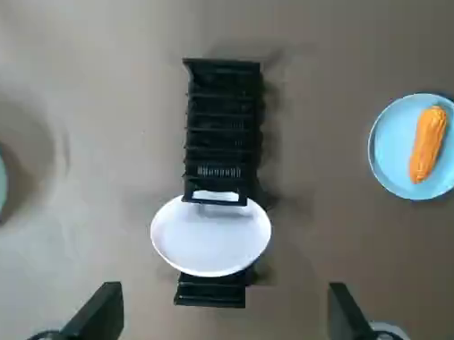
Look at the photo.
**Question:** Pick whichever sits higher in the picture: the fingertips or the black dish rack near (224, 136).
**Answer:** The black dish rack near (224, 136)

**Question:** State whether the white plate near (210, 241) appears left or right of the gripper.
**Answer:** Left

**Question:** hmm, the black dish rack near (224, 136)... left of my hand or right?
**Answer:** Left

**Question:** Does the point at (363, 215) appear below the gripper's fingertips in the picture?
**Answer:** Nope

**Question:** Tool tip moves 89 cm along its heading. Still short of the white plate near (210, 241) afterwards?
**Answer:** Nope

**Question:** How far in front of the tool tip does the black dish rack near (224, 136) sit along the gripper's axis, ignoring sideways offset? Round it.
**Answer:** 43 cm

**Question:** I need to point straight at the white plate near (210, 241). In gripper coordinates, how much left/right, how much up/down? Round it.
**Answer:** 5 cm left, 11 cm down

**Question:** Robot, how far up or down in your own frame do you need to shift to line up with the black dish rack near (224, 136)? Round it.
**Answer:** 5 cm up

